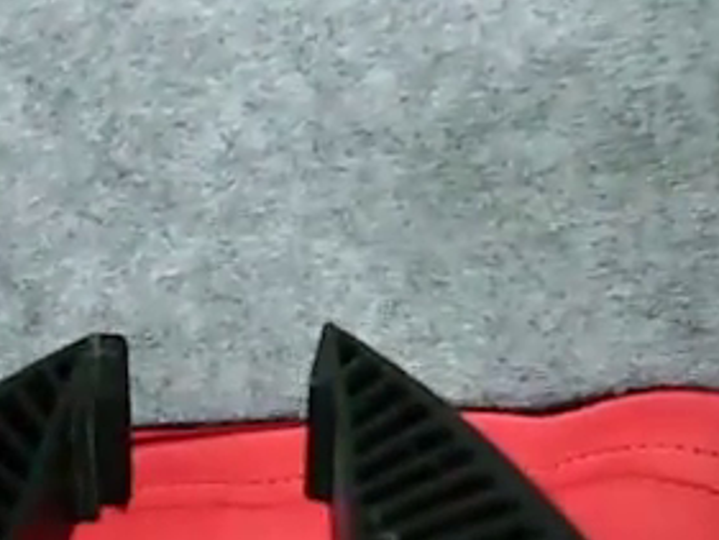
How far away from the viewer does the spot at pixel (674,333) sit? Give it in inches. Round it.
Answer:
It's about 8 inches away.
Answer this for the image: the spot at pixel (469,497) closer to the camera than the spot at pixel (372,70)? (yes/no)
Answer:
yes
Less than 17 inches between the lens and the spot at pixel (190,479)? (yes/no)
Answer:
yes
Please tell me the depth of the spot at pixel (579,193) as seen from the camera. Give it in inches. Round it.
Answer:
7 inches.
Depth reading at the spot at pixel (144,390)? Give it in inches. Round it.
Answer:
Roughly 8 inches from the viewpoint.
